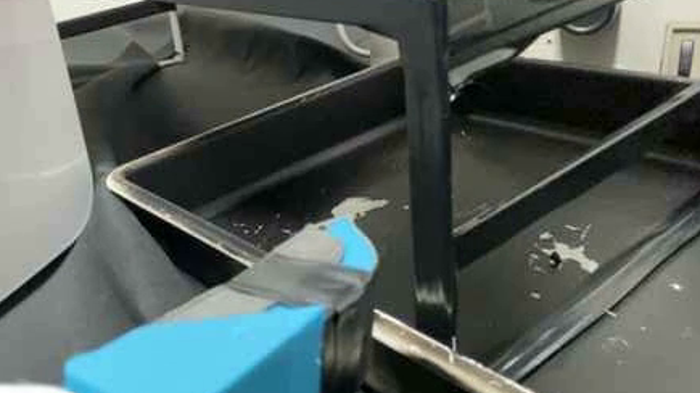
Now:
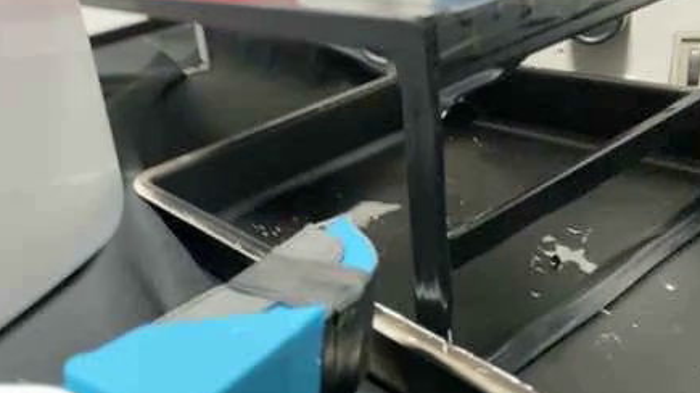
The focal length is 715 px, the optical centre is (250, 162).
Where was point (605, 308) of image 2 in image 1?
[611, 310]
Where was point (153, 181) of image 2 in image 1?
[127, 176]
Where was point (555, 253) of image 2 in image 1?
[554, 251]
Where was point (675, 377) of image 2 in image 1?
[690, 384]
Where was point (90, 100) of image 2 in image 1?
[58, 87]
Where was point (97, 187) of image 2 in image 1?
[65, 182]
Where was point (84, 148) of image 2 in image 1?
[51, 140]
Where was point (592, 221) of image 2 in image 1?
[592, 217]
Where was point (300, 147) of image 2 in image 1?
[282, 140]
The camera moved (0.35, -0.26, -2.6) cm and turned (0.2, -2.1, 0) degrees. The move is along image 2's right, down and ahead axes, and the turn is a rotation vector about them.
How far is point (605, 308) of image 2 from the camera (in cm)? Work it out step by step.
Same point in image 1: (611, 310)
Lens distortion: small
With the camera's turn undone = (611, 310) rotated by (-0.2, 2.1, 0) degrees = (645, 316)
Disparity in x = 645 - 605 = 40 px
Pixels from centre = 645 - 250 = 395 px
Depth = (focal length * move right - pixels from centre * move ahead) / disparity = (715 * 0.35 - 395 * (-2.6)) / 40 = (250.25 - (-1027)) / 40 = 1277.25 / 40 = 31.9 cm
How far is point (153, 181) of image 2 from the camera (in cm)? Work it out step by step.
Same point in image 1: (127, 176)
Lens distortion: small
With the camera's turn undone = (127, 176) rotated by (-0.2, 2.1, 0) degrees = (154, 178)
Disparity in y = 178 - 181 = -3 px, too small to triangulate
Estimated depth: about 41.6 cm
